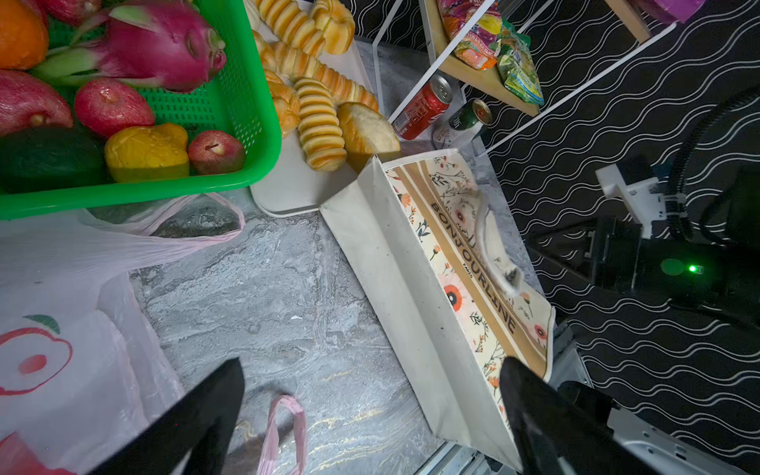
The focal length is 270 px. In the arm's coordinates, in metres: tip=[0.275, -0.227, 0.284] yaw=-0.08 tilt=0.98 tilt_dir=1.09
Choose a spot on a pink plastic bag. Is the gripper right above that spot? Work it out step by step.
Pink plastic bag: at (88, 377)
Where the gripper would land: (254, 356)
Gap right in the image: about -0.138 m
Gap up in the image: about -0.013 m
Image right, in the arm's axes = (cos(yaw), sin(yaw)) = (cos(-0.08), sin(-0.08)) = (0.997, -0.080)
Image up, in the arm's axes = (-sin(yaw), cos(yaw)) = (0.080, 0.997)
Move = gap right * image right + gap up * image up = -0.138 * (0.997, -0.080) + (-0.013) * (0.080, 0.997) = (-0.139, -0.002) m
Goal = tip + move = (0.275, -0.227) + (-0.139, -0.002) = (0.136, -0.229) m
Length of the move = sqrt((-0.139)^2 + (-0.002)^2) = 0.139 m
Lined up (within 0.02 m)? 0.139 >= 0.02, so no
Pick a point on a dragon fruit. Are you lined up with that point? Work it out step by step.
Dragon fruit: at (159, 46)
Where the gripper would land: (254, 356)
Gap right in the image: about -0.150 m
Gap up in the image: about 0.280 m
Image right, in the arm's axes = (cos(yaw), sin(yaw)) = (cos(-0.08), sin(-0.08)) = (0.997, -0.080)
Image up, in the arm's axes = (-sin(yaw), cos(yaw)) = (0.080, 0.997)
Move = gap right * image right + gap up * image up = -0.150 * (0.997, -0.080) + 0.280 * (0.080, 0.997) = (-0.127, 0.291) m
Goal = tip + move = (0.275, -0.227) + (-0.127, 0.291) = (0.148, 0.064) m
Length of the move = sqrt((-0.127)^2 + 0.291^2) = 0.318 m
Lined up (within 0.02 m)? 0.318 >= 0.02, so no
